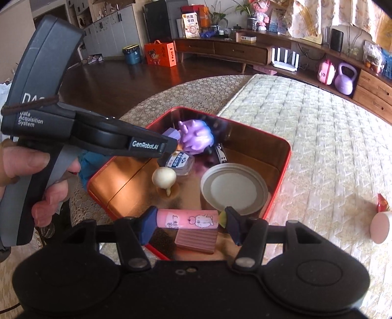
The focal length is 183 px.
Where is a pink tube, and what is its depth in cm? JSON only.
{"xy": [187, 219], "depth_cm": 13.4}
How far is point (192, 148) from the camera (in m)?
0.244
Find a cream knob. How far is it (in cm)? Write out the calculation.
Position in the image: (163, 177)
Opposite edges: (153, 174), (174, 184)
Size in pixels = sqrt((174 - 153)^2 + (184 - 174)^2) = 23 px
Real size: about 3.0 cm
Depth = focal length * real size / size in pixels = 183 * 3.0 / 23 = 23.9 cm
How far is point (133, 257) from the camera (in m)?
0.058
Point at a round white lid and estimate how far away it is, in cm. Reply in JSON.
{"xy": [235, 189], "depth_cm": 20.2}
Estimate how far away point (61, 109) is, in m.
0.085
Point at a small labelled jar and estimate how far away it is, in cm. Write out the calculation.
Position in the image: (177, 161)
Opposite edges: (169, 156), (191, 168)
Size in pixels = sqrt((191 - 169)^2 + (168 - 156)^2) = 25 px
Real size: about 3.5 cm
Depth = focal length * real size / size in pixels = 183 * 3.5 / 25 = 25.6 cm
